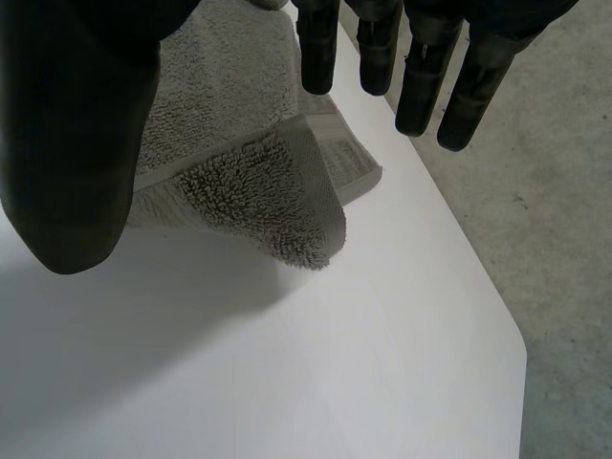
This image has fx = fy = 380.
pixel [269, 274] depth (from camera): 248 millimeters
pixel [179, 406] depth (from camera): 170 millimeters
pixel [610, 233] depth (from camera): 579 millimeters
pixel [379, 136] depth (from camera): 575 millimeters
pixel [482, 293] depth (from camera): 599 millimeters
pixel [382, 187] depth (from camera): 482 millimeters
